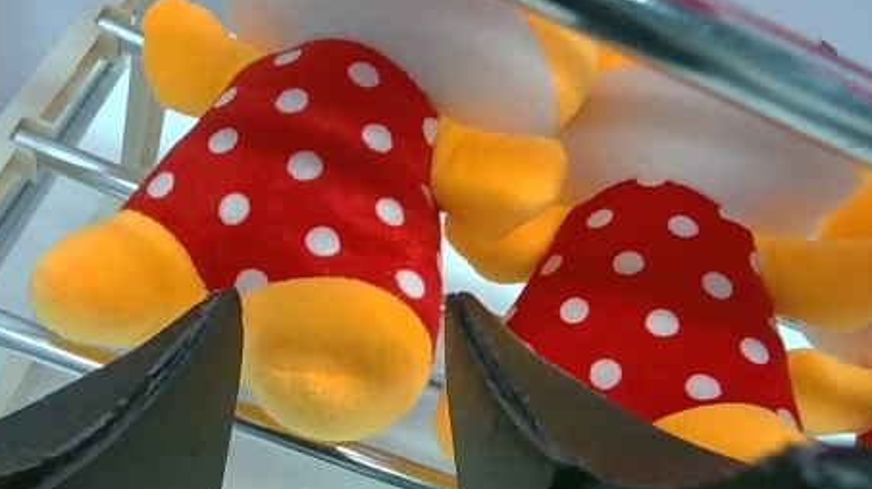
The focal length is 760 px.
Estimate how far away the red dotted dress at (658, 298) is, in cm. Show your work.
True span ~ 7.2 cm
Edge pixels: (555, 236), (788, 376)
Span in the image = sqrt((788 - 555)**2 + (376 - 236)**2) = 272 px
Depth = focal length * true span / span in the image = 760 * 7.2 / 272 = 20.1 cm
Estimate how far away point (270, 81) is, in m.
0.195
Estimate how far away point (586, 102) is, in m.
0.235
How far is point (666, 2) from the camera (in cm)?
8.1
